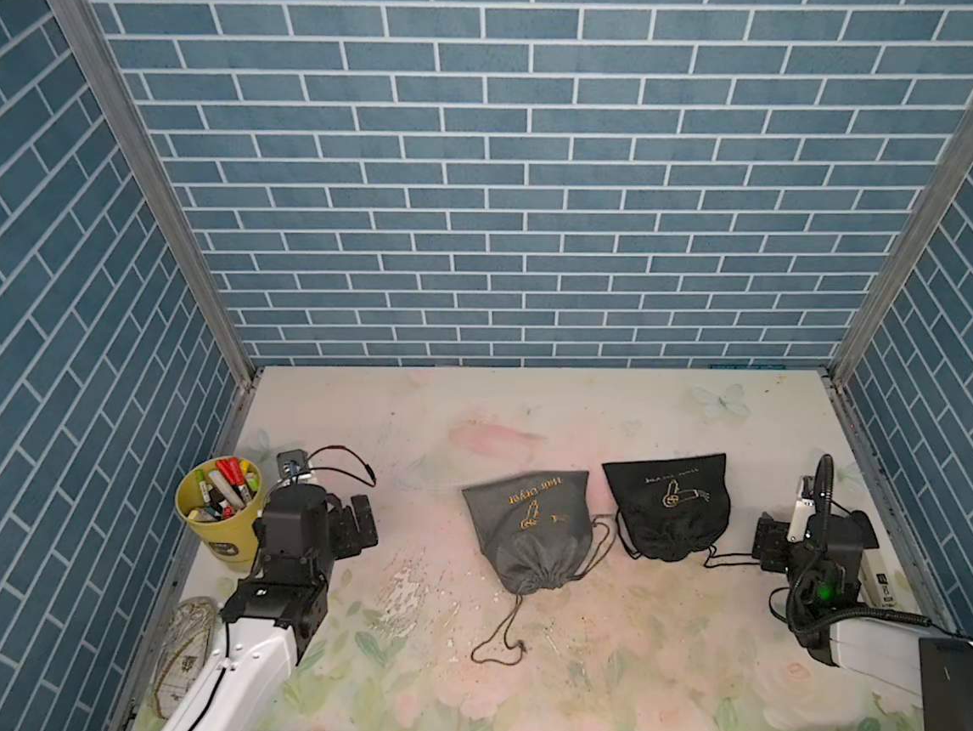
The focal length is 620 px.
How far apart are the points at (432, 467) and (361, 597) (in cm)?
25.2
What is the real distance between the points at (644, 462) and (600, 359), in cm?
28.3
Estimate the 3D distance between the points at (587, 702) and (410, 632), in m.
0.268
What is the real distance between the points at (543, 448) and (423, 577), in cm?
31.7
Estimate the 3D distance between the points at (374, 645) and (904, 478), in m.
0.928
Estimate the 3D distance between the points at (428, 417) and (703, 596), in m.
0.569
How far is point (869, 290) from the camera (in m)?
1.135
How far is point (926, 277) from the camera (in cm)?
103.0
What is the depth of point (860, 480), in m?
1.089
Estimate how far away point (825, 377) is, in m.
1.270
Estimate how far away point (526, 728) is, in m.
0.827
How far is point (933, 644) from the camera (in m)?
0.486
